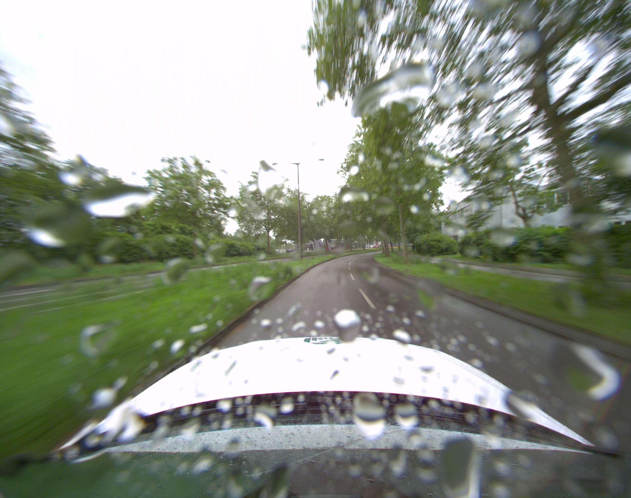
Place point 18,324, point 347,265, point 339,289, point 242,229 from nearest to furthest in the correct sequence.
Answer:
point 18,324
point 339,289
point 347,265
point 242,229

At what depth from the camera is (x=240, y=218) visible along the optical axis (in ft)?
119

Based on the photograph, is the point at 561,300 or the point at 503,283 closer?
the point at 561,300

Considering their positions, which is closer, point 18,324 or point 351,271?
point 18,324

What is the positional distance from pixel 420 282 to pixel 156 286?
10.4 m

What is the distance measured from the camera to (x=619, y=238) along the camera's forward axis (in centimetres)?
1266

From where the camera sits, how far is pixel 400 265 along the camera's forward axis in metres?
18.1

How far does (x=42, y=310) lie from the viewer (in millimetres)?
4579

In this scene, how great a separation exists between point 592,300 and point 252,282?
8.66 m

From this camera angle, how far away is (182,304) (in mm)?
4809

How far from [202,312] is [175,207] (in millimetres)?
22173

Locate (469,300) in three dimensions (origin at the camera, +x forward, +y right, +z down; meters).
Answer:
(7.06, 4.46, 1.56)

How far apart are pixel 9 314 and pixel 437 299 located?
30.6 feet

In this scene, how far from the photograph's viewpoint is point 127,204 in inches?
1263

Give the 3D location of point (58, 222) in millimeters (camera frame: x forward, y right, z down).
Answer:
(18369, -20311, -1946)

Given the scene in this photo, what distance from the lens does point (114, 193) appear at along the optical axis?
98.0 ft

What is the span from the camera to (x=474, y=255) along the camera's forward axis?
22616 mm

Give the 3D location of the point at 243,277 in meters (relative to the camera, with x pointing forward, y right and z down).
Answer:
(7.09, -2.28, 0.90)

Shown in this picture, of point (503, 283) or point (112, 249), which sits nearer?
point (503, 283)

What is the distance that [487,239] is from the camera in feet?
61.8

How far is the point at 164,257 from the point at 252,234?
12519mm

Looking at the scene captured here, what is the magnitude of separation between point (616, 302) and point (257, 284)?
840 centimetres

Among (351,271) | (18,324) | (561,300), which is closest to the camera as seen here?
(18,324)
